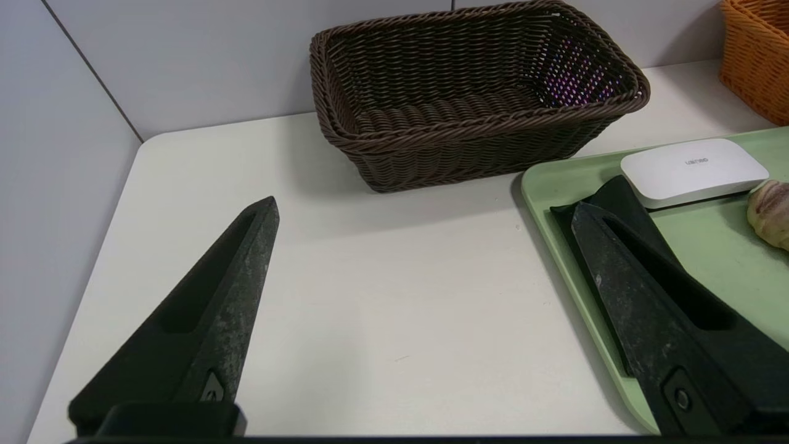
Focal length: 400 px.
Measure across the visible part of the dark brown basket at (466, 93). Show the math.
True size: about 29.6 cm
Edges: (317, 114), (638, 69)
Size in pixels = sqrt((638 - 317)^2 + (114 - 69)^2) = 324 px
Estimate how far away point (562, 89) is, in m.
0.451
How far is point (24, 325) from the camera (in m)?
0.302
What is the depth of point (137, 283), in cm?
36.6
